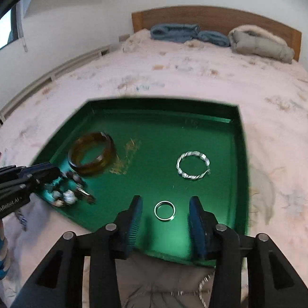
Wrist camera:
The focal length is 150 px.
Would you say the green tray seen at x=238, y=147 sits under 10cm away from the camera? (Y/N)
N
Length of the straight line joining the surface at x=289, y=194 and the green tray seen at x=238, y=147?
My estimate is 9.4cm.
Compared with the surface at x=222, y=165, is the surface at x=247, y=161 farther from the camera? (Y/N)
N
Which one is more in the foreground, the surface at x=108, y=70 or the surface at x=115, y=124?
Looks like the surface at x=115, y=124.
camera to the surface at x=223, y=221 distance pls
11.9cm from the camera.
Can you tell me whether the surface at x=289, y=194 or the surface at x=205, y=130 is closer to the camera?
The surface at x=289, y=194, I think.
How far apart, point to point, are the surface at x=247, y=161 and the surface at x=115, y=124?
Close to 21.6cm.
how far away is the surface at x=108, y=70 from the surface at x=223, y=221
76.4cm
